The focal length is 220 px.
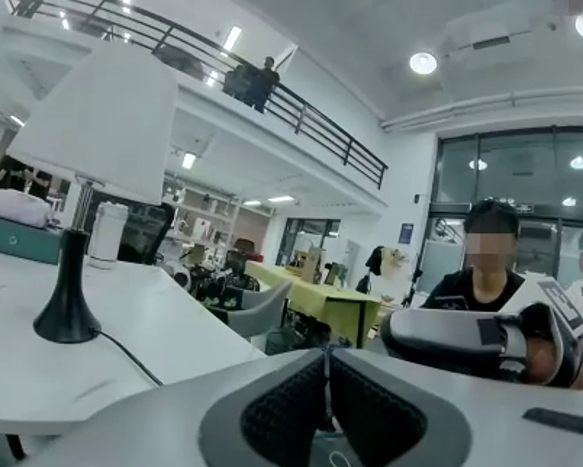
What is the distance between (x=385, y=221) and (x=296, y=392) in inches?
197.76

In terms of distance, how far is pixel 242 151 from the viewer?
137.31 inches

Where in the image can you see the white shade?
(100, 129)

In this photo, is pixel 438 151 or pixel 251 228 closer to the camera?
pixel 438 151

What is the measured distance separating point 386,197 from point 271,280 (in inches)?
159.30

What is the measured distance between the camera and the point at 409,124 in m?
4.255

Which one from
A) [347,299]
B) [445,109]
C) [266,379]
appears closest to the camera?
[266,379]

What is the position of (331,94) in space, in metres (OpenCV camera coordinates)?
(0.728, -2.795, 3.980)

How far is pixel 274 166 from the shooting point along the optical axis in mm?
3772

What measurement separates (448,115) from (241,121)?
13.234 ft

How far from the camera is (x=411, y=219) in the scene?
162.76 inches

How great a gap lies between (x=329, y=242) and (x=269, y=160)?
2738 millimetres

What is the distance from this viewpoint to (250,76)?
3181 mm

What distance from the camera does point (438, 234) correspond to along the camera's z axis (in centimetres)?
378.1

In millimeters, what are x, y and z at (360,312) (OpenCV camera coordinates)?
(508, 596, 1528)

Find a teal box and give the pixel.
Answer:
(16, 237)

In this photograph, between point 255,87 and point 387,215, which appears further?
point 387,215

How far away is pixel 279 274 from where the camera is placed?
1578 mm

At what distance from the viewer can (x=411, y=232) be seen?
4.065 meters
